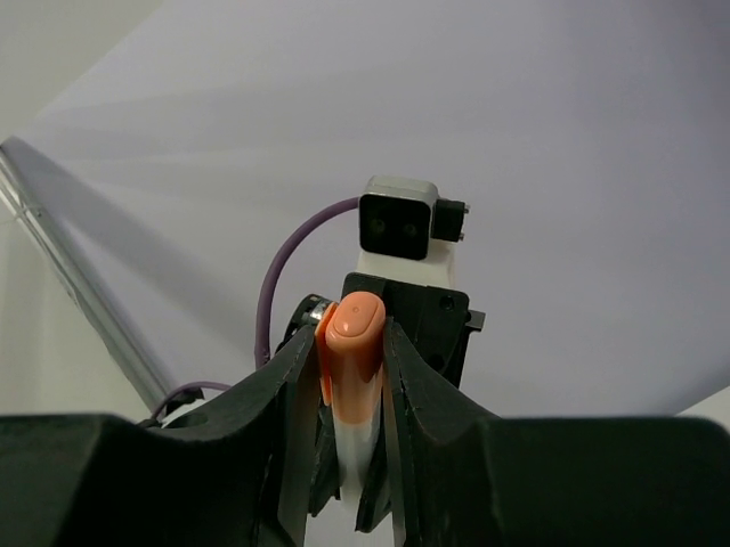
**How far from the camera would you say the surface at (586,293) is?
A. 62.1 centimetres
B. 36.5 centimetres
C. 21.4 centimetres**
A

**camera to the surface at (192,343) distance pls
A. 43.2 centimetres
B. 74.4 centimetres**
B

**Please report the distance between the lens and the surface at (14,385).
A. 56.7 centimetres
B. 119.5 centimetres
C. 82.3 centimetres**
C

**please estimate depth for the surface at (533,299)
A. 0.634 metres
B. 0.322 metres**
A

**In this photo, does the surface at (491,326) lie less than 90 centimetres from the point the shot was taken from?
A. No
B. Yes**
B

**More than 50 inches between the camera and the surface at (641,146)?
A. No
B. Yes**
A

